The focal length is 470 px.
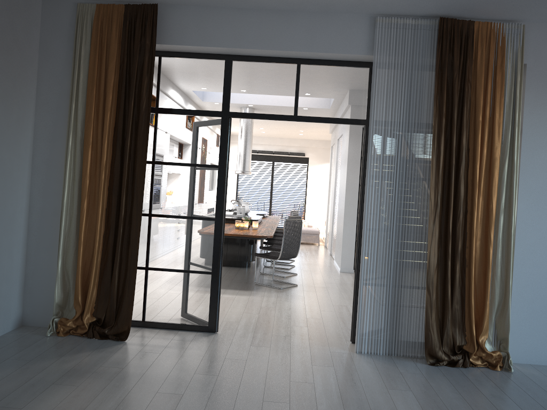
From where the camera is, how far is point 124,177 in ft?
13.9

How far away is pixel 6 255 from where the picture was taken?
4141mm

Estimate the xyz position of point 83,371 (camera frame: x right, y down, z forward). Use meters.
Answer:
(-1.40, 1.31, 3.48)

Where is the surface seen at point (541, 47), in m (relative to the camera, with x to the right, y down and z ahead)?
(2.41, -1.30, 4.26)

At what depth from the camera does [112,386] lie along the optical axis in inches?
128

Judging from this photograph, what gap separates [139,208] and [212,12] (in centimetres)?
192

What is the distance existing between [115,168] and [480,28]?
3.51m

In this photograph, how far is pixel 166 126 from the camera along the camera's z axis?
15.1ft

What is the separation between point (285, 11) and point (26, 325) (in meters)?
3.79

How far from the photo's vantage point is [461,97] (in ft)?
13.9

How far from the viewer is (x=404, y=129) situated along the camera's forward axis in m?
4.27

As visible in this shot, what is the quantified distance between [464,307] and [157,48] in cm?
370

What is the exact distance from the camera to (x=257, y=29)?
4359 millimetres

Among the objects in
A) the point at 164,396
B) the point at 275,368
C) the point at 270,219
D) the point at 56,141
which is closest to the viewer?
the point at 164,396

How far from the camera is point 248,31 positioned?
4.36 meters

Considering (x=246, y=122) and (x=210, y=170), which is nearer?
(x=210, y=170)

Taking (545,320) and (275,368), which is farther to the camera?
(545,320)

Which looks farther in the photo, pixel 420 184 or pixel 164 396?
pixel 420 184

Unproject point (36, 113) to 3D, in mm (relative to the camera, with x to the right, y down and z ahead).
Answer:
(-2222, -738, 4441)

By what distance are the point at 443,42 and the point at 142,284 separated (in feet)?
11.8

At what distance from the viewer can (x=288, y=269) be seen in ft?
28.3

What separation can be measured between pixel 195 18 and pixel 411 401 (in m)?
3.67

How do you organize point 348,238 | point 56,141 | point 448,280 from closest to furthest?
point 448,280 → point 56,141 → point 348,238
